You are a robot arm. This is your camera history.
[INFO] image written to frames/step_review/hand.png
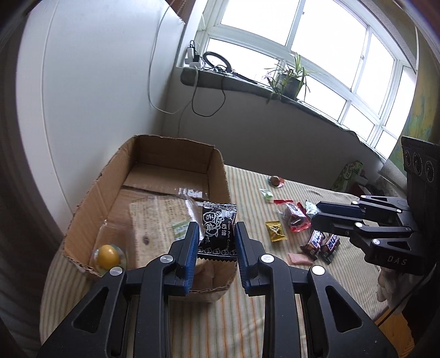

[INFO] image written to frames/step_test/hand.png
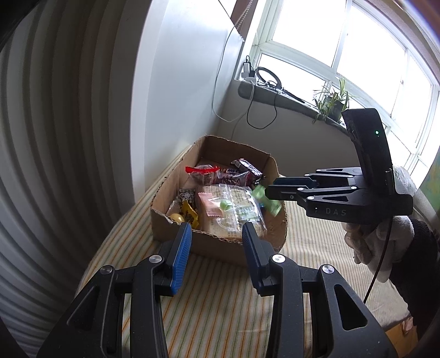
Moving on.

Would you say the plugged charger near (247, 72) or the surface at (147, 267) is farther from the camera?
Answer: The plugged charger near (247, 72)
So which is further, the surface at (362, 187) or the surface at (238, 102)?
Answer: The surface at (238, 102)
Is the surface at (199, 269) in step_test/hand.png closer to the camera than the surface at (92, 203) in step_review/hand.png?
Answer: No
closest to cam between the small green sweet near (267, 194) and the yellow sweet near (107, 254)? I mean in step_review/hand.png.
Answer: The yellow sweet
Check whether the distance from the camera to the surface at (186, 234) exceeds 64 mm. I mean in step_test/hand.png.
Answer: Yes
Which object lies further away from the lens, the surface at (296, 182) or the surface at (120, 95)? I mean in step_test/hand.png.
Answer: The surface at (296, 182)
